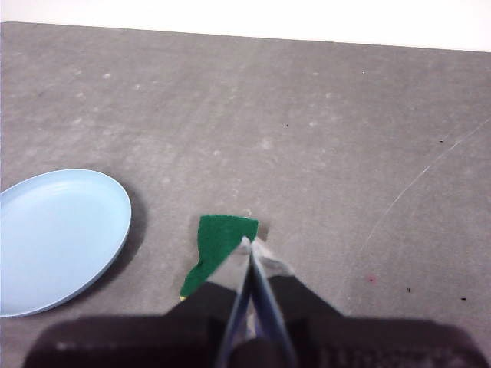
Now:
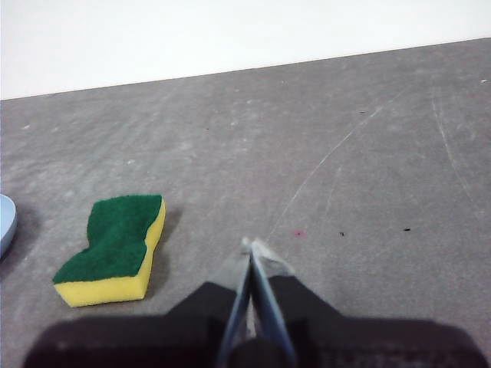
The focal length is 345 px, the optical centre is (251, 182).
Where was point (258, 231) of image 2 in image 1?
[336, 268]
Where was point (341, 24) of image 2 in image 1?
[439, 15]
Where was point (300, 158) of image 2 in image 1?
[376, 189]
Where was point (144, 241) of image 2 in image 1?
hidden
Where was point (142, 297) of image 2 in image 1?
hidden
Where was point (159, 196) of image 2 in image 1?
[255, 221]
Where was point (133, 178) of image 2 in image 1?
[221, 175]
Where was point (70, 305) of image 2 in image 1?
hidden
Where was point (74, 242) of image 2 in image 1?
[179, 240]
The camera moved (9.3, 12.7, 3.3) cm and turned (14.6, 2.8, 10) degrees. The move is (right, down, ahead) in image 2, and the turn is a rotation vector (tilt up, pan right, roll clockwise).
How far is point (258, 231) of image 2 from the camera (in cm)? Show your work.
In image 1: (336, 268)
Lens distortion: small
With the camera's turn undone = (336, 268) rotated by (-14.6, -2.8, -10) degrees = (348, 351)
Parallax in y = 351 - 231 = 120 px
Pixels from centre = 351 - 182 = 169 px
Depth = (focal length * move down - pixels from centre * move ahead) / parallax = (345 * 12.7 - 169 * 3.3) / 120 = (4381.5 - 557.7) / 120 = 3823.8 / 120 = 31.9 cm
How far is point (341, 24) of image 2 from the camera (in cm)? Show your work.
In image 1: (439, 15)
Lens distortion: small
With the camera's turn undone = (439, 15) rotated by (-14.6, -2.8, -10) degrees = (381, 91)
Parallax in y = 91 - 24 = 67 px
Pixels from centre = 91 - 182 = -91 px
Depth = (focal length * move down - pixels from centre * move ahead) / parallax = (345 * 12.7 - (-91) * 3.3) / 67 = (4381.5 - (-300.3)) / 67 = 4681.8 / 67 = 69.9 cm
